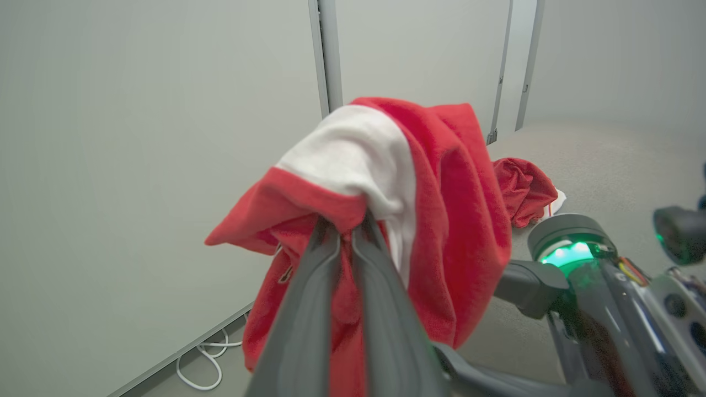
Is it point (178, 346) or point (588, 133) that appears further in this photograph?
point (588, 133)

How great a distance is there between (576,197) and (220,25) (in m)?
0.772

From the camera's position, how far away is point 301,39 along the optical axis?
62.0cm

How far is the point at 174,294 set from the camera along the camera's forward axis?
23.29 inches

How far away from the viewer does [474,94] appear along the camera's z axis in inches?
48.91

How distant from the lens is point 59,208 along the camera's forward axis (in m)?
0.418

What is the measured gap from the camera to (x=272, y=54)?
0.585m

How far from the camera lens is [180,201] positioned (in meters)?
0.546

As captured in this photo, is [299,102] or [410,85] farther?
[410,85]

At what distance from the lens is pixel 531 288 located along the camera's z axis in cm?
11.9

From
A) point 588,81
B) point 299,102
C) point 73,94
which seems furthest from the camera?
point 588,81

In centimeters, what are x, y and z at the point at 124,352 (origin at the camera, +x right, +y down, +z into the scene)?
(-49.2, 34.9, 55.1)

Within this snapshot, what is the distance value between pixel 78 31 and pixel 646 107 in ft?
5.402

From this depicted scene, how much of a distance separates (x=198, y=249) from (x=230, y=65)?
1.321ft

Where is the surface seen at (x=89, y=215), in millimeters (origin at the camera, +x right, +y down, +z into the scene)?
(-460, 44, 450)

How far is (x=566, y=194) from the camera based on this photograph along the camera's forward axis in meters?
0.540

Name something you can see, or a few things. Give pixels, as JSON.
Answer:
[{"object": "cloth", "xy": [344, 223]}]

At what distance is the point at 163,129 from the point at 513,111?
1.514 metres
